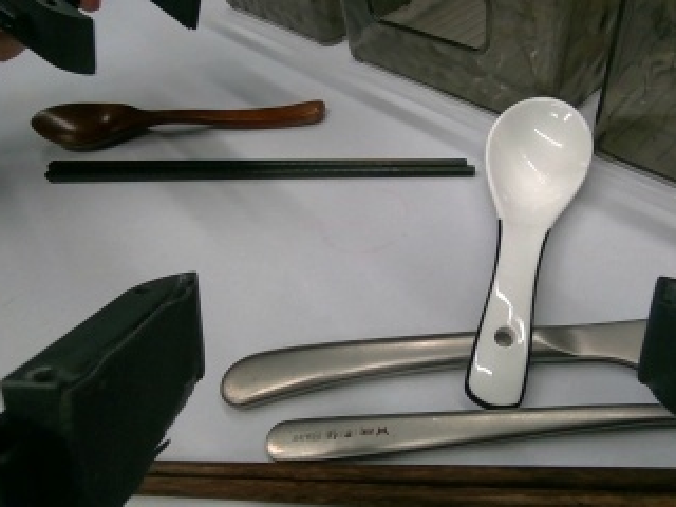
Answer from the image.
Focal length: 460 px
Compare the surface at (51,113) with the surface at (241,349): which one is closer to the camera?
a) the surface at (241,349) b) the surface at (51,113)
a
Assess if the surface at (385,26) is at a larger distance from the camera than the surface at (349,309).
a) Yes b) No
a
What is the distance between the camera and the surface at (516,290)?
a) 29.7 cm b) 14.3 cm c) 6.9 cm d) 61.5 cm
b
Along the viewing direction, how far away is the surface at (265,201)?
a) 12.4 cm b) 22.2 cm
b
